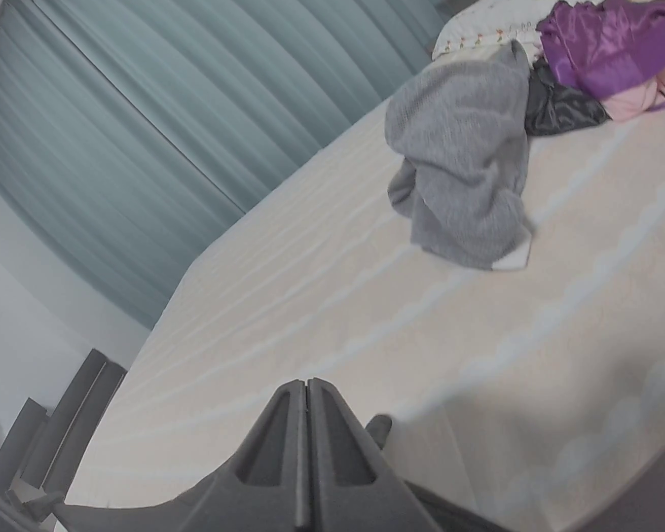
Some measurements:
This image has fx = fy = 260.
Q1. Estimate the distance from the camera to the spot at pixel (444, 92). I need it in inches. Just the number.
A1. 8.7

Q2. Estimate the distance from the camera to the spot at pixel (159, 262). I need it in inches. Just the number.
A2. 65.7

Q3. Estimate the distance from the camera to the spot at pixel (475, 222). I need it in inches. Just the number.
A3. 6.9

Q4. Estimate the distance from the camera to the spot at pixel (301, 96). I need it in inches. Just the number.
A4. 44.5

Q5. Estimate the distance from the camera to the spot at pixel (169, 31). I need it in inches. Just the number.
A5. 33.2

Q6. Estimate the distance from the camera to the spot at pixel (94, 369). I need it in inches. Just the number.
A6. 59.2

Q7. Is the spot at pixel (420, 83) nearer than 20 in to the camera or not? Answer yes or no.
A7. yes

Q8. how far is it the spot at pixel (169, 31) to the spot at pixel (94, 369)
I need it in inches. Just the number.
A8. 93.9

